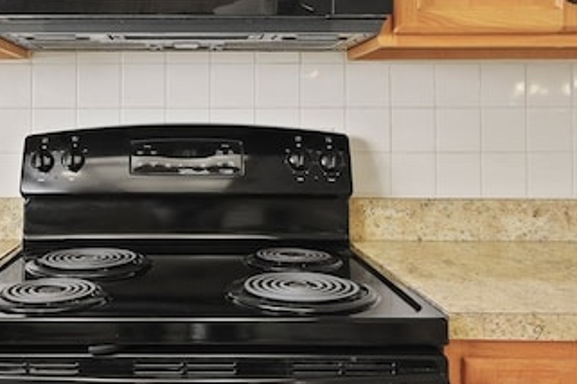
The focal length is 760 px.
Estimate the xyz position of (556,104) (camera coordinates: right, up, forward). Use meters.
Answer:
(0.65, 0.22, 1.97)

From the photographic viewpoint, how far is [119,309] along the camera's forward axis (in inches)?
49.5

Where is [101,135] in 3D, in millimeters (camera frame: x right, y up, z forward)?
(-444, 133, 1773)

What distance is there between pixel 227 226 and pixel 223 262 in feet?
0.46

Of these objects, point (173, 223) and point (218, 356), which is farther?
point (173, 223)

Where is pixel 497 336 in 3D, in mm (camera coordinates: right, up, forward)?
(322, -224, 1290)

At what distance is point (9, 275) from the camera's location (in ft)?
4.85

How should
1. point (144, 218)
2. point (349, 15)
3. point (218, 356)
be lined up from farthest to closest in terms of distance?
1. point (144, 218)
2. point (349, 15)
3. point (218, 356)

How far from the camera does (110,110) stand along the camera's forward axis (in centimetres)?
183

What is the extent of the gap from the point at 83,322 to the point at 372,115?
39.1 inches

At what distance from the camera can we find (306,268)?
1.63m

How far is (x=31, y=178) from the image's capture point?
1.74 metres

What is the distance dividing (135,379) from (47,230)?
0.69m

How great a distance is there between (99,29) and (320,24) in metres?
0.44

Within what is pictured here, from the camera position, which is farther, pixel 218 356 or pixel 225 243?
pixel 225 243

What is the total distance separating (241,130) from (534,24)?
67 centimetres

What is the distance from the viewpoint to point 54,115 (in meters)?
1.81

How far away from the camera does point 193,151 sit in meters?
1.81

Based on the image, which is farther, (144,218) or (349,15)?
(144,218)

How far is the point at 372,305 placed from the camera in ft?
4.32

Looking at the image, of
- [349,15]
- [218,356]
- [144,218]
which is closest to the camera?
[218,356]

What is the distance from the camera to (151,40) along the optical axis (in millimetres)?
1589

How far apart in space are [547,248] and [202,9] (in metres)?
0.99
